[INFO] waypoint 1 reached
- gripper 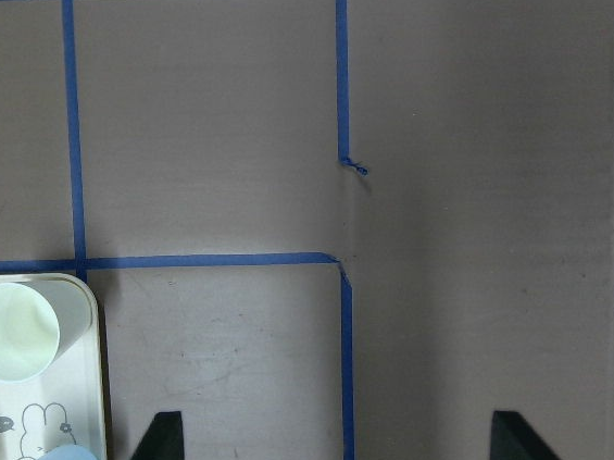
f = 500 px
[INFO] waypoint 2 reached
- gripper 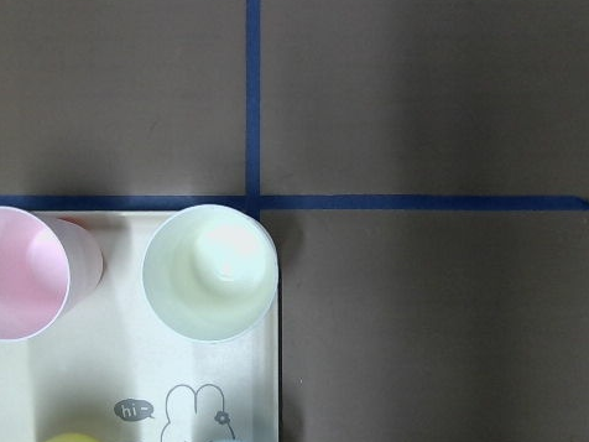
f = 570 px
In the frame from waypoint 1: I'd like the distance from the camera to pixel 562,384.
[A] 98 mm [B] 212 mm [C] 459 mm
[C] 459 mm
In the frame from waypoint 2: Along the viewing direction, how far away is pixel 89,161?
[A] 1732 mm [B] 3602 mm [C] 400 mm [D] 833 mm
[C] 400 mm
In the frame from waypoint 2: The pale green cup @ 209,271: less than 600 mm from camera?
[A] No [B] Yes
[B] Yes
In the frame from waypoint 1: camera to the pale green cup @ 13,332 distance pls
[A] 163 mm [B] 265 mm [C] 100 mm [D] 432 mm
[D] 432 mm
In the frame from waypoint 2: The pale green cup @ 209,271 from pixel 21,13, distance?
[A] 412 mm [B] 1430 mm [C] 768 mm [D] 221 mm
[D] 221 mm
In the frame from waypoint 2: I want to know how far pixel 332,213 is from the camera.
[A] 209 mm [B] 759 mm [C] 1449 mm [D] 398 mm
[D] 398 mm
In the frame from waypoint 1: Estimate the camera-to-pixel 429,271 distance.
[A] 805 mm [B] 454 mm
[B] 454 mm
